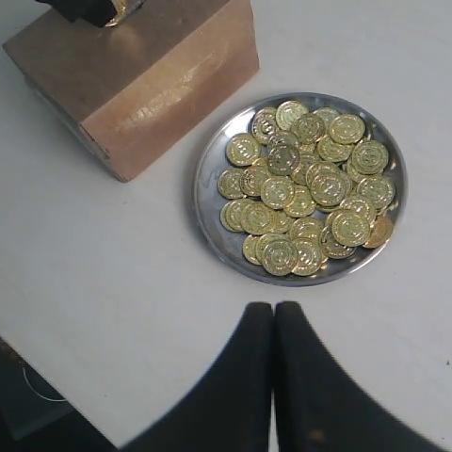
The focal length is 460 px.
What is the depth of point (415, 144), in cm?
45.3
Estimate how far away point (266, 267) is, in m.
0.412
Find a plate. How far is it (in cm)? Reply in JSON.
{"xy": [226, 244], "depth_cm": 43.2}
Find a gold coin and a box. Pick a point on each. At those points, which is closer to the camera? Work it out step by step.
Gold coin: at (347, 129), depth ≈ 45.5 cm
Box: at (132, 85), depth ≈ 39.7 cm
Comparison: 39.7 < 45.5
Closer to the camera: box
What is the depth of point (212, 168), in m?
0.465
